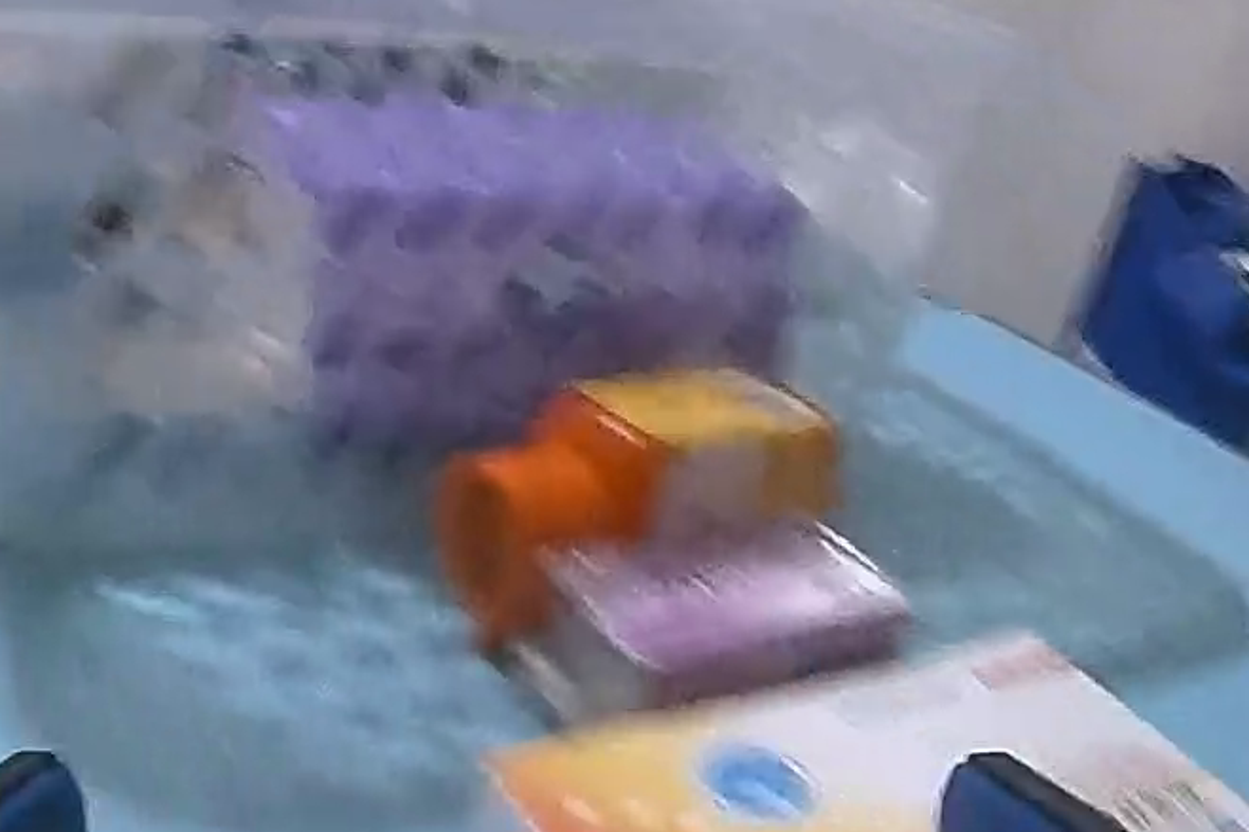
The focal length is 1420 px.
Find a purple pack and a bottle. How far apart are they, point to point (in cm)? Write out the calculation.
Purple pack: pixel (489, 253), depth: about 29.6 cm
Bottle: pixel (700, 448), depth: about 27.4 cm
Difference in the image plane: about 5.8 cm
Depth difference = 29.6 - 27.4 = 2.2 cm
Distance = sqrt(difference in the image plane^2 + depth difference^2) = sqrt(5.8^2 + 2.2^2) = 6.2 cm
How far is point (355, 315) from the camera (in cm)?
29.2
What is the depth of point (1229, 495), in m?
0.425
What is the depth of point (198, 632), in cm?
27.9
